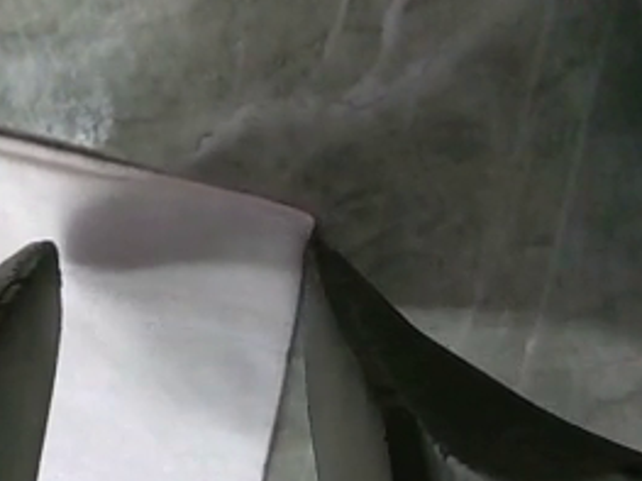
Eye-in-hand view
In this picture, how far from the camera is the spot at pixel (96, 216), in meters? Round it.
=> 0.15m
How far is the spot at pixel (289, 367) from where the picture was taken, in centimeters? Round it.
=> 16cm
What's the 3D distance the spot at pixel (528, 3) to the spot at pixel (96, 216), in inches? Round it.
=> 3in
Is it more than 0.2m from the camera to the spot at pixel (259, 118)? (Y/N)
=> N
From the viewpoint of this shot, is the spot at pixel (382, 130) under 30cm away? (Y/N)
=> Y
